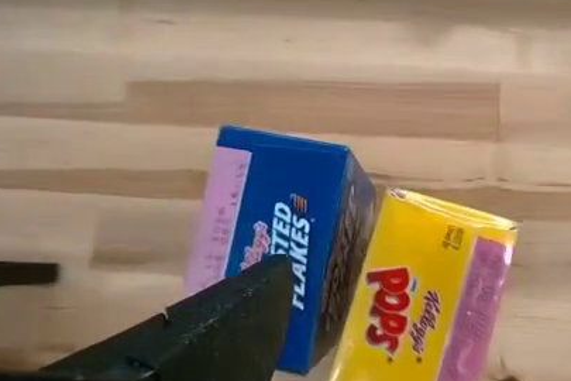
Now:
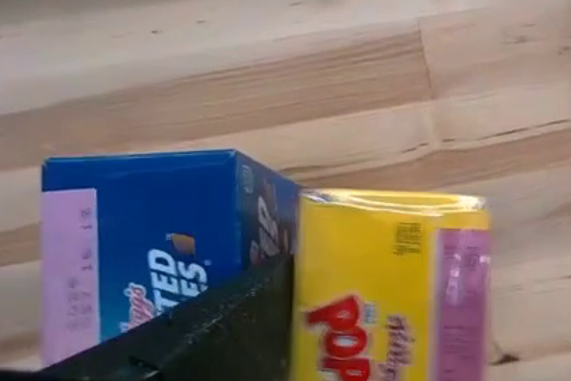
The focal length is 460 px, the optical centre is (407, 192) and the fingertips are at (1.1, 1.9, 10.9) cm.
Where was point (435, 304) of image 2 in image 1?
[462, 290]
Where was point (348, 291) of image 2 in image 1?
[403, 264]
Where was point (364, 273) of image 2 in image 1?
[416, 254]
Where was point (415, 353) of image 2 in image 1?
[440, 321]
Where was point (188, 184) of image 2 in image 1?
[312, 163]
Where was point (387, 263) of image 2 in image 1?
[433, 251]
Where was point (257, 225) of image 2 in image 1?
[346, 205]
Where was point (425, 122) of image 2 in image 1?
[486, 159]
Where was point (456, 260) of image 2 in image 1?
[484, 262]
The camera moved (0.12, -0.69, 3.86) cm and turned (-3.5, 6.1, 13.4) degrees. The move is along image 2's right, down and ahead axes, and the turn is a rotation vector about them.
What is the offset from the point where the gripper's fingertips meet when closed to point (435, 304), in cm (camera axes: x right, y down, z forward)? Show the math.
Same point in image 1: (462, 290)
Lens distortion: small
Without the rotation = (462, 290) rotated by (3.5, -6.1, -13.4) degrees = (430, 251)
Disparity in y = 251 − 304 = -53 px
Pixels from centre = 251 − 192 = 59 px
Depth = (focal length × move down − pixels from centre × move ahead) / disparity = (460 × (-0.69) − 59 × 3.86) / (-53) = (-317.4 − 227.74) / (-53) = -545.14 / (-53) = 10.3 cm
Right of the camera = (x − centre x) × depth / focal length = (435 − 407) × 10.3 / 460 = 0.6 cm
Down from the camera = (y − centre y) × depth / focal length = (304 − 192) × 10.3 / 460 = 2.5 cm
From the fingertips = (right, down, depth) − fingertips = (0.6, 2.5, 10.3) − (1.1, 1.9, 10.9) = (-0.5, 0.6, -0.6) cm
Would the fingertips close on that exact spot? yes
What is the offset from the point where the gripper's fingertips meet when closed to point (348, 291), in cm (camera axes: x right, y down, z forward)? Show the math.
Same point in image 1: (403, 264)
Lens distortion: small
Without the rotation = (403, 264) rotated by (3.5, -6.1, -13.4) degrees = (368, 241)
Disparity in y = 241 − 291 = -50 px
Pixels from centre = 241 − 192 = 49 px
Depth = (focal length × move down − pixels from centre × move ahead) / disparity = (460 × (-0.69) − 49 × 3.86) / (-50) = (-317.4 − 189.14) / (-50) = -506.54 / (-50) = 10.1 cm
Right of the camera = (x − centre x) × depth / focal length = (348 − 407) × 10.1 / 460 = -1.3 cm
Down from the camera = (y − centre y) × depth / focal length = (291 − 192) × 10.1 / 460 = 2.2 cm
From the fingertips = (right, down, depth) − fingertips = (-1.3, 2.2, 10.1) − (1.1, 1.9, 10.9) = (-2.4, 0.3, -0.8) cm
Would the fingertips close on that exact spot? maybe
